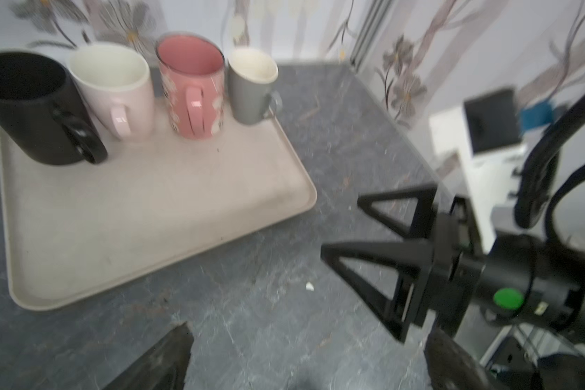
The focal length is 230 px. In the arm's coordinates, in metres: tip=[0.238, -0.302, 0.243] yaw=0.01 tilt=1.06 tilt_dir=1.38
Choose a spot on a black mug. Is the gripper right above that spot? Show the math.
Black mug: at (32, 109)
Going straight down, the gripper lands at: (239, 353)
Error right in the image ~ -0.252 m
Error up in the image ~ 0.205 m
Image right, in the arm's axes = (cos(yaw), sin(yaw)) = (cos(0.01), sin(0.01)) = (1.000, 0.010)
Image up, in the arm's axes = (-sin(yaw), cos(yaw)) = (-0.010, 1.000)
Move = error right * image right + error up * image up = -0.252 * (1.000, 0.010) + 0.205 * (-0.010, 1.000) = (-0.254, 0.202) m
New position = tip + move = (0.238, -0.302) + (-0.254, 0.202) = (-0.016, -0.100) m
Distance to move = sqrt((-0.254)**2 + 0.202**2) = 0.325 m
Lined up (within 0.02 m)? 0.325 >= 0.02, so no
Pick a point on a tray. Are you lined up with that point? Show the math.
Tray: at (99, 224)
Going straight down, the gripper lands at: (239, 353)
Error right in the image ~ -0.190 m
Error up in the image ~ 0.130 m
Image right, in the arm's axes = (cos(yaw), sin(yaw)) = (cos(0.01), sin(0.01)) = (1.000, 0.010)
Image up, in the arm's axes = (-sin(yaw), cos(yaw)) = (-0.010, 1.000)
Move = error right * image right + error up * image up = -0.190 * (1.000, 0.010) + 0.130 * (-0.010, 1.000) = (-0.191, 0.128) m
New position = tip + move = (0.238, -0.302) + (-0.191, 0.128) = (0.047, -0.174) m
Distance to move = sqrt((-0.191)**2 + 0.128**2) = 0.230 m
Lined up (within 0.02 m)? 0.230 >= 0.02, so no
